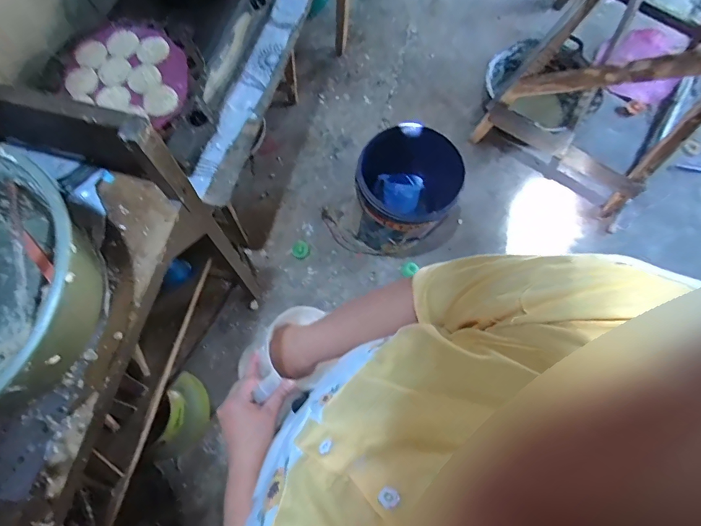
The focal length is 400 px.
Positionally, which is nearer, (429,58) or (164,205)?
(164,205)

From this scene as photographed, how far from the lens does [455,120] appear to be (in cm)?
173.0

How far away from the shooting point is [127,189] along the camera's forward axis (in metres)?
0.685

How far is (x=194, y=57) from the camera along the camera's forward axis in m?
0.961

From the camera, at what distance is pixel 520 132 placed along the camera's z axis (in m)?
1.449

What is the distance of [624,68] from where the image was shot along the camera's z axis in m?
1.110

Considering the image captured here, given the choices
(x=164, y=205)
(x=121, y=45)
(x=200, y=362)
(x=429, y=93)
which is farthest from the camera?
(x=429, y=93)

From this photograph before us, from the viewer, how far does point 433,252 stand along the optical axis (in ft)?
4.941

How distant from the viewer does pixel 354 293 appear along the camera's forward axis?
4.696 feet

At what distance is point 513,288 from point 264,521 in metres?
0.260

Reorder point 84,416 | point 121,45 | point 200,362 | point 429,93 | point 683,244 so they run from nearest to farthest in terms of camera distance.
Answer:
point 84,416, point 121,45, point 200,362, point 683,244, point 429,93

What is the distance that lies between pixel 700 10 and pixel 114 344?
93.07 inches

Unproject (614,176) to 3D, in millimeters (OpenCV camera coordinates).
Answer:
(819, -274, 1352)

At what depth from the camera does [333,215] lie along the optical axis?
151.9 centimetres

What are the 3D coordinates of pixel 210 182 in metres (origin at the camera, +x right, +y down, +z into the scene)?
(-0.377, -0.215, 1.029)

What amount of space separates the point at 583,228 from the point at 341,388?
1.484m

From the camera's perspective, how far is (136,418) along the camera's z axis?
832mm

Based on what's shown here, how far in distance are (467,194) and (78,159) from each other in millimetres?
1284

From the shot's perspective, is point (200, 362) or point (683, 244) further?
point (683, 244)

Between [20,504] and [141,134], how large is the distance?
574 mm

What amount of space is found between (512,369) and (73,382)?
641 mm

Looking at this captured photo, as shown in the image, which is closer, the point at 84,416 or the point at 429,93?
the point at 84,416

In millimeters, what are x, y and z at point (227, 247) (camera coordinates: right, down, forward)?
(-301, -37, 941)
